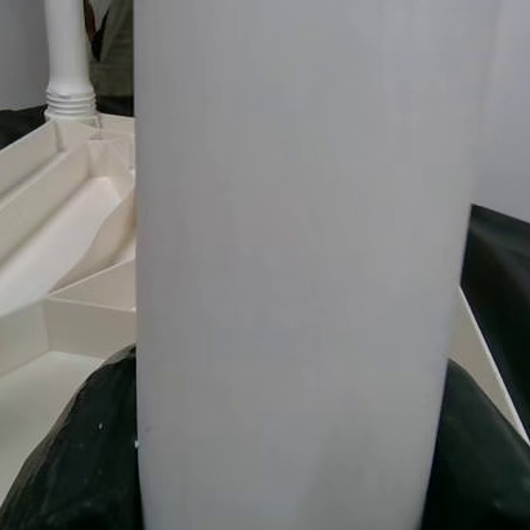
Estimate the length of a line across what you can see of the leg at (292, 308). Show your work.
Real size ≈ 3.7 cm
Edges: (137, 308), (453, 308)
Size in the image = 453 - 137 = 316 px
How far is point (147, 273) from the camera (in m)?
0.061
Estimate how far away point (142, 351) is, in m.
0.063
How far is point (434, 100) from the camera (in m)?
0.054
